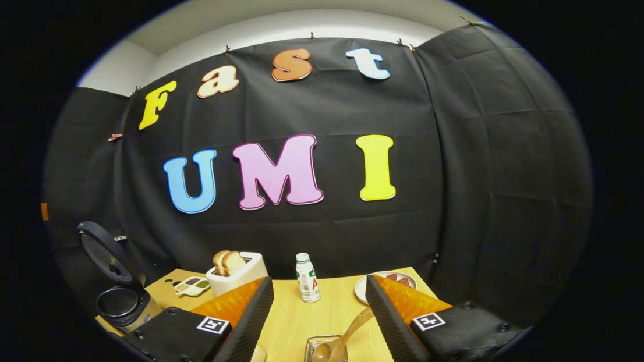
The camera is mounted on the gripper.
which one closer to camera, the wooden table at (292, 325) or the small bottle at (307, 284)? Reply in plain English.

It looks like the wooden table is nearer.

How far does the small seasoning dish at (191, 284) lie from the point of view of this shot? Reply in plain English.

Around 50.5 cm.

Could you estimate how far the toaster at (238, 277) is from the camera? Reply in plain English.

I'd say 41.4 cm.

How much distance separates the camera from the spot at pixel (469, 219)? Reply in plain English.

That's 61.7 cm.

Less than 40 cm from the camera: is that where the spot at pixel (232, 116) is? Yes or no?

no

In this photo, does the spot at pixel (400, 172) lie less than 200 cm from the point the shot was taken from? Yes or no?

yes

